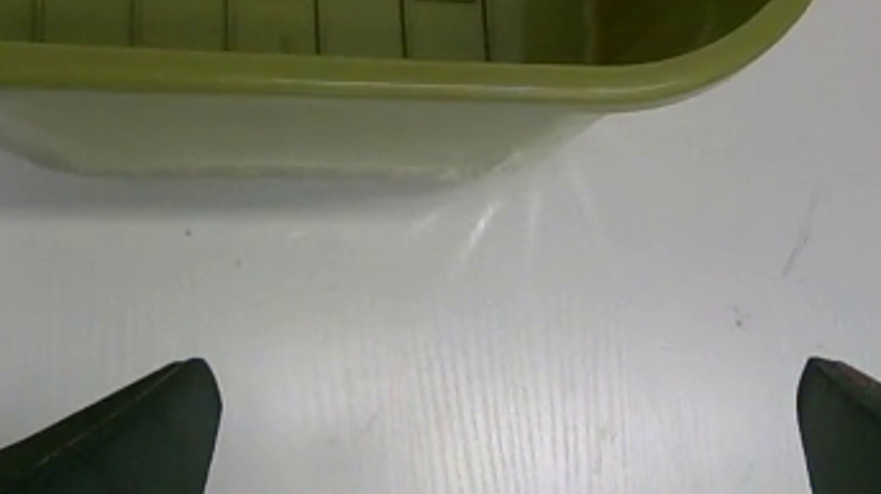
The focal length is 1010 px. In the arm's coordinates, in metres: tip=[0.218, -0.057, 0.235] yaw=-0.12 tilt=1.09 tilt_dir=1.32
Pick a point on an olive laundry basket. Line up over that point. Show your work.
Olive laundry basket: at (334, 95)
Spot straight below the gripper: (361, 423)
Gap right in the image ≈ -0.023 m
Gap up in the image ≈ 0.066 m
Image right, in the arm's axes = (cos(yaw), sin(yaw)) = (cos(-0.12), sin(-0.12)) = (0.993, -0.120)
Image up, in the arm's axes = (-sin(yaw), cos(yaw)) = (0.120, 0.993)
Move = gap right × image right + gap up × image up = -0.023 × (0.993, -0.120) + 0.066 × (0.120, 0.993) = (-0.015, 0.068) m
Goal = tip + move = (0.218, -0.057) + (-0.015, 0.068) = (0.203, 0.011) m
Distance to move = √((-0.015)² + 0.068²) = 0.070 m
Lined up before moving (within 0.02 m)? 0.070 ≥ 0.02, so no
